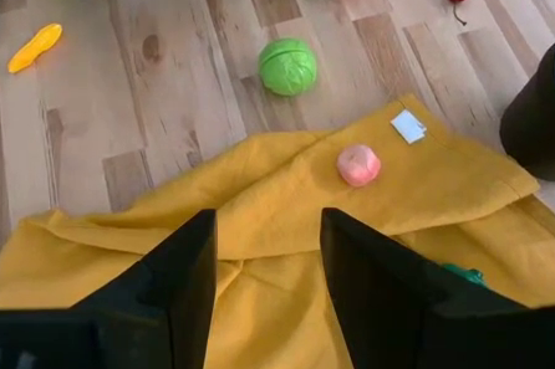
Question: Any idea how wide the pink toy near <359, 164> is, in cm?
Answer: 3.2 cm

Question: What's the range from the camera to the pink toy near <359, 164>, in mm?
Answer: 313 mm

